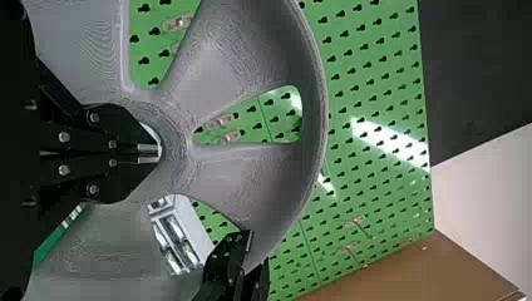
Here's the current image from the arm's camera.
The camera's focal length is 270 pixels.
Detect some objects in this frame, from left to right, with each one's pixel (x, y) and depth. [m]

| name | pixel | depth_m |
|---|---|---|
| silver metal part | [181, 23] | 0.610 |
| silver metal part | [183, 241] | 0.620 |
| silver metal part | [226, 119] | 0.709 |
| silver metal part | [235, 136] | 0.729 |
| green pegboard | [370, 200] | 0.912 |

